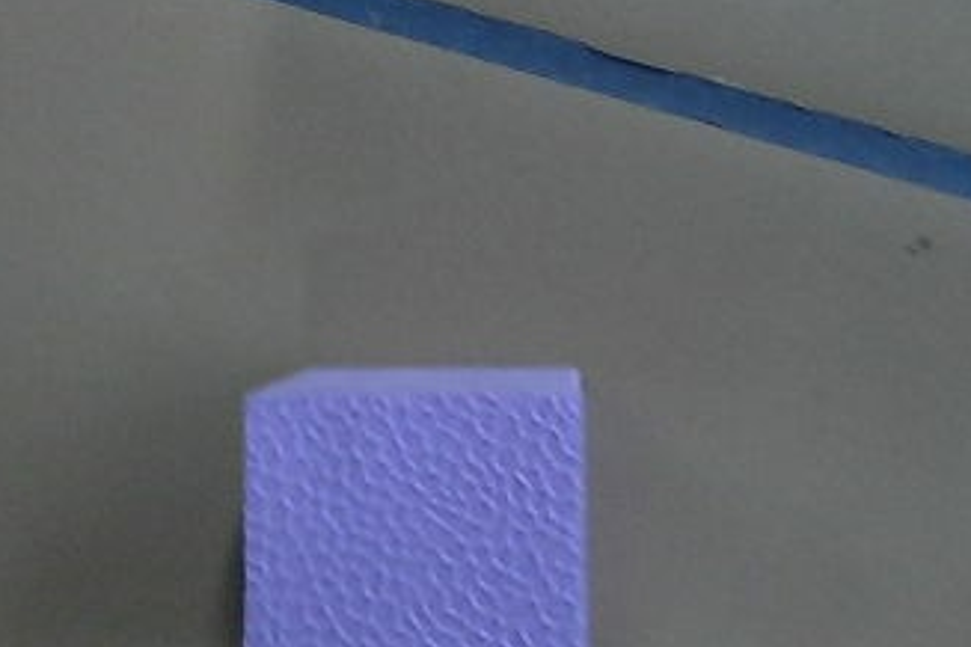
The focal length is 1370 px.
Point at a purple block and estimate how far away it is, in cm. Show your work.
Pixel: (411, 497)
Opposite edges: (247, 559), (583, 559)
Size in the image = 583 - 247 = 336 px
Physical size ≈ 5.9 cm
Distance = focal length * physical size / size in the image = 1370 * 5.9 / 336 = 24.1 cm
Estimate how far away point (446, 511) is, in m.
0.240
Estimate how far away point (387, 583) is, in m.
0.239
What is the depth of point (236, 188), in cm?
30.6
